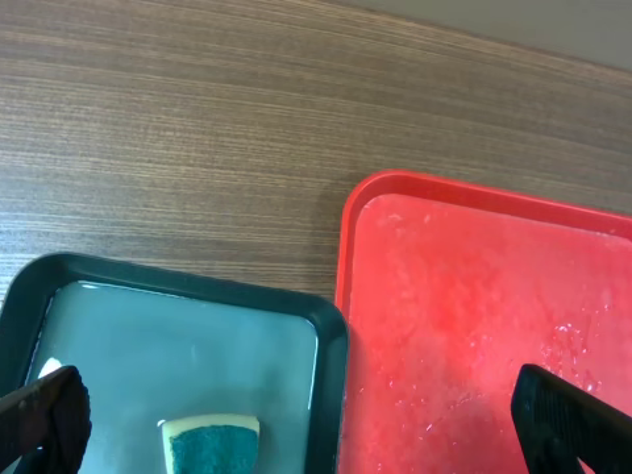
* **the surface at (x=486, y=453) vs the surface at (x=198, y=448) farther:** The surface at (x=486, y=453)
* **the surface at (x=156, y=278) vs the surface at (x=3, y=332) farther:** The surface at (x=156, y=278)
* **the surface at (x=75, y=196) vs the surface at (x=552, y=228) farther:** The surface at (x=552, y=228)
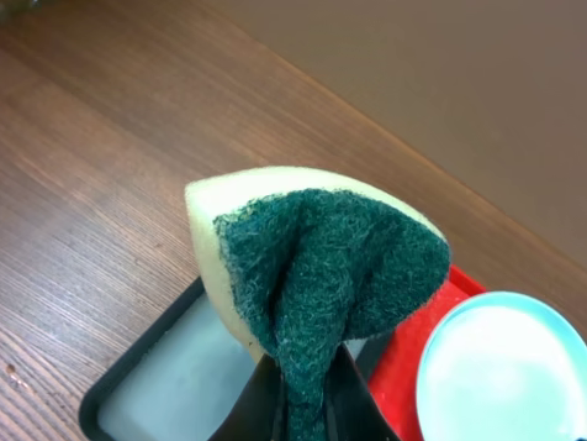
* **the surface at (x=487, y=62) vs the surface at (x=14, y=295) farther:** The surface at (x=487, y=62)
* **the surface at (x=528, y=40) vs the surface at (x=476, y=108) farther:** The surface at (x=476, y=108)
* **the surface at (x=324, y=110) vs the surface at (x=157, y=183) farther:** The surface at (x=324, y=110)
